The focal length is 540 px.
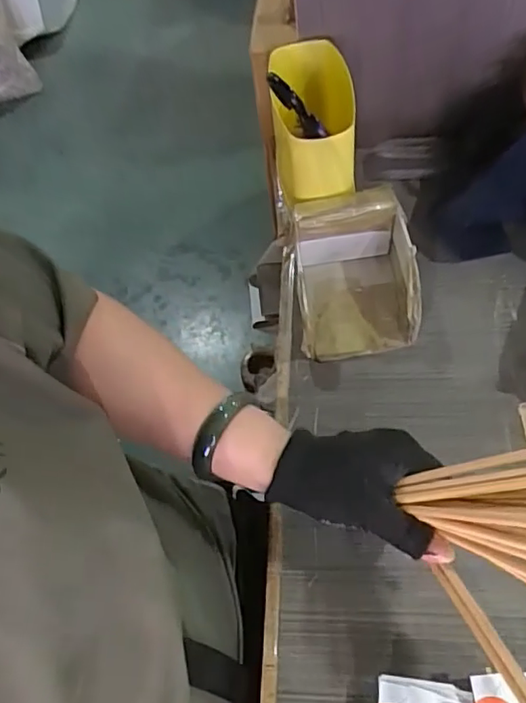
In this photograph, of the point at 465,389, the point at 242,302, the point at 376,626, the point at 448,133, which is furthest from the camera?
the point at 242,302

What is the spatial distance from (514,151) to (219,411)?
370 millimetres

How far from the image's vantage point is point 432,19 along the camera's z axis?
0.600 meters

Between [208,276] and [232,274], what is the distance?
0.059 metres

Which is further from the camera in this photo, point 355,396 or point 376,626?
point 355,396

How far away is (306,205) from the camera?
51.4cm

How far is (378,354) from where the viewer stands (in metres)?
0.487

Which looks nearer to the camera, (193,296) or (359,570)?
(359,570)

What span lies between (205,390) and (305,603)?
170 millimetres

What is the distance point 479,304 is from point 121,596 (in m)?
0.399

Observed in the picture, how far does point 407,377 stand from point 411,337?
0.126ft

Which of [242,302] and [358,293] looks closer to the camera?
[358,293]

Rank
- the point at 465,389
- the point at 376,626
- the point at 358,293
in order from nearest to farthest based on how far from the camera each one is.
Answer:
the point at 376,626 → the point at 465,389 → the point at 358,293

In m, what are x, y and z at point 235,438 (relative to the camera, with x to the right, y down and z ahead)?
(-0.019, 0.060, 0.365)

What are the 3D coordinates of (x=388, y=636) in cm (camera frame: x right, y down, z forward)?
(8.7, 19.7, 35.5)

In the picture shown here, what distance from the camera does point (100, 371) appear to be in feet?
1.229

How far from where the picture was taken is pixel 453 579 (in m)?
0.314

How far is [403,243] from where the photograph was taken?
0.483 metres

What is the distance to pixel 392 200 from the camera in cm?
49.8

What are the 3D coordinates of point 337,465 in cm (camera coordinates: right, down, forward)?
(4.9, 7.5, 34.8)

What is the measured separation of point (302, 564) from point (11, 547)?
0.229 meters

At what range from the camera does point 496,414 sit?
1.442 ft

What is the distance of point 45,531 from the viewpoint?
9.35 inches
